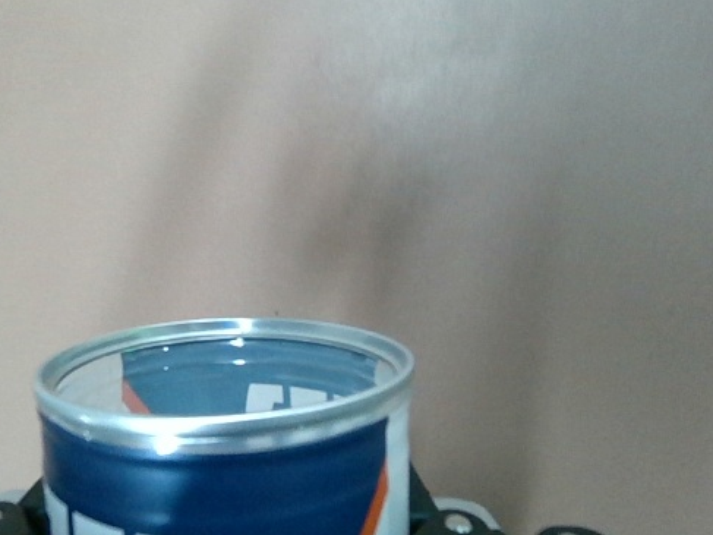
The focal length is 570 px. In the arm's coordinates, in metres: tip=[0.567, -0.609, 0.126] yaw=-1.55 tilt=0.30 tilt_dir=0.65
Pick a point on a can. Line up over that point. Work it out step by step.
Can: pixel (227, 456)
Spot straight below the gripper: (239, 476)
Gap right in the image ≈ 0.016 m (measured parallel to the ground, though from here the point appears left of the landing spot)
Gap up in the image ≈ 0.019 m
Image right, in the arm's axes = (cos(yaw), sin(yaw)) = (cos(-1.55), sin(-1.55)) = (0.021, -1.000)
Image up, in the arm's axes = (-sin(yaw), cos(yaw)) = (1.000, 0.021)
Move = gap right * image right + gap up * image up = 0.016 * (0.021, -1.000) + 0.019 * (1.000, 0.021) = (0.019, -0.016) m
Target = tip + move = (0.567, -0.609) + (0.019, -0.016) = (0.586, -0.625) m
Length of the move = sqrt(0.019^2 + (-0.016)^2) = 0.025 m
Lined up before moving (within 0.02 m)? 0.025 >= 0.02, so no
